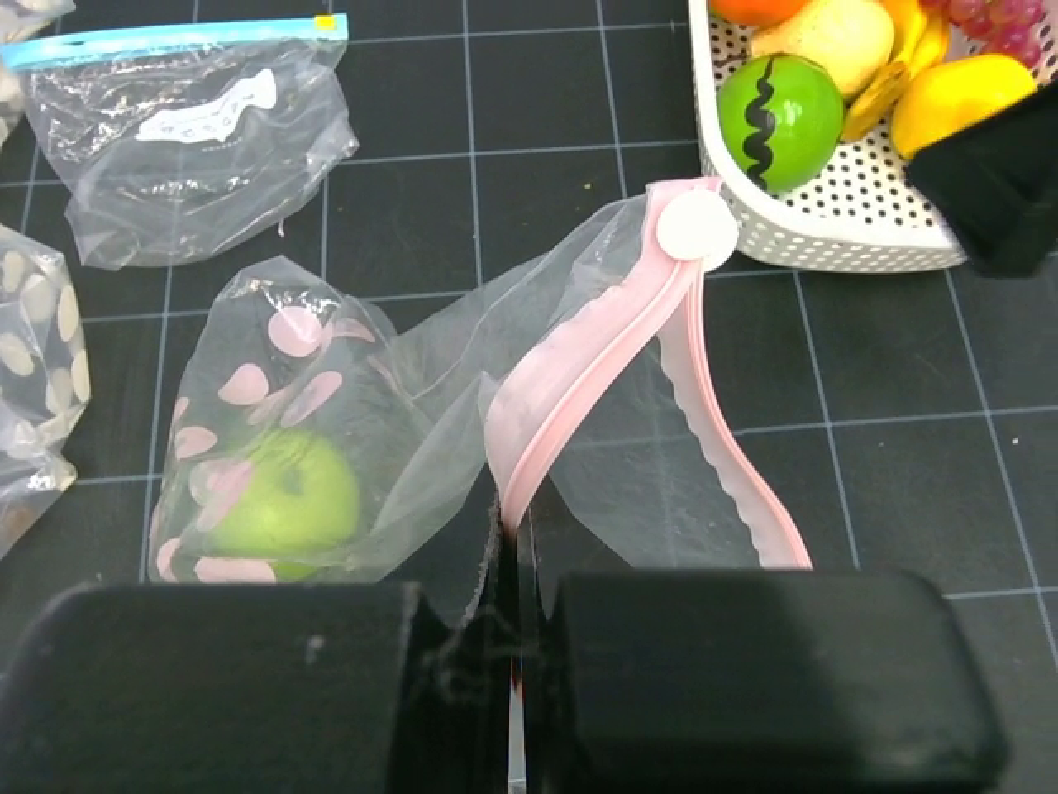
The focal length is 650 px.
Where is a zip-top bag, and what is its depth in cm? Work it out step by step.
Location: (189, 136)
Opposite edges: (45, 155), (350, 130)
Size in the image = √((350 − 45)² + (155 − 130)²) = 306 px
Real size ≈ 21.0 cm
Depth = focal length × real size ÷ size in the image = 650 × 21.0 ÷ 306 = 44.6 cm
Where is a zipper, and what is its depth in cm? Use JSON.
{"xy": [556, 384], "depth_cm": 11.7}
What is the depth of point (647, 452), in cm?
40.1
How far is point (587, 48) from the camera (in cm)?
48.7
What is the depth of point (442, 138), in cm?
46.3
